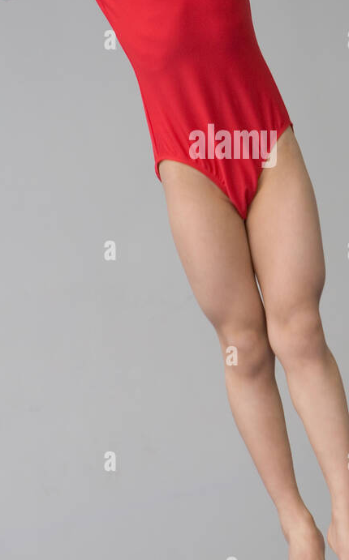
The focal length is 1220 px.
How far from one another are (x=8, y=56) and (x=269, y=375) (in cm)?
184

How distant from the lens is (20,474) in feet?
12.9

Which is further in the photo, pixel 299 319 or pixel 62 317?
pixel 62 317

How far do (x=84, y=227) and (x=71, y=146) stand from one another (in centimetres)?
26

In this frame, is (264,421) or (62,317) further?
(62,317)

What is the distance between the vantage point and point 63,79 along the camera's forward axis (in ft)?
12.5

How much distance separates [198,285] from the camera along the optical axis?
92.9 inches

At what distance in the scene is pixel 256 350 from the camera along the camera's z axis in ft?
7.80

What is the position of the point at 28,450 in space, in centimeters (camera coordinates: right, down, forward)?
(-46, 53, 391)

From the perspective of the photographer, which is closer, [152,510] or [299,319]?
[299,319]

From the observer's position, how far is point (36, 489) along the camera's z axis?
12.9ft

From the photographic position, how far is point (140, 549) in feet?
12.8

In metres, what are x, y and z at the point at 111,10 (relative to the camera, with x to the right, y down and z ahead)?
(-0.12, -0.53, 2.37)

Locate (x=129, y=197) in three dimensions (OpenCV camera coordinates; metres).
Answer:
(-0.14, -0.26, 3.81)

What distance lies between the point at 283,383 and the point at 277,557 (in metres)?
0.58

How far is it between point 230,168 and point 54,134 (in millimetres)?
1593

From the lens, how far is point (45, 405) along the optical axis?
3887 millimetres

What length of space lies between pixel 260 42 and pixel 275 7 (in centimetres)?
12

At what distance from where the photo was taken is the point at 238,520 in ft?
12.6

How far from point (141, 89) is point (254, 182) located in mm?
290

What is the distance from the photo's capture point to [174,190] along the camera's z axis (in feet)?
7.70
